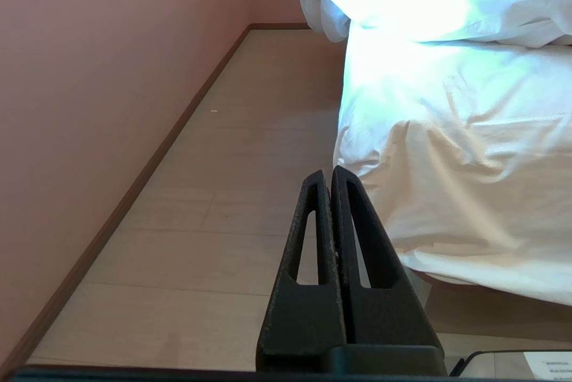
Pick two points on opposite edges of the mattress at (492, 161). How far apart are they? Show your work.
Physical size: about 33.6 cm
Edge pixels: (479, 284), (505, 45)
Size in pixels = sqrt((505 - 479)^2 + (284 - 45)^2) = 240 px
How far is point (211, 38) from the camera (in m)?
1.757
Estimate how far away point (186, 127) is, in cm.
145.9
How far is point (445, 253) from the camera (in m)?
0.513
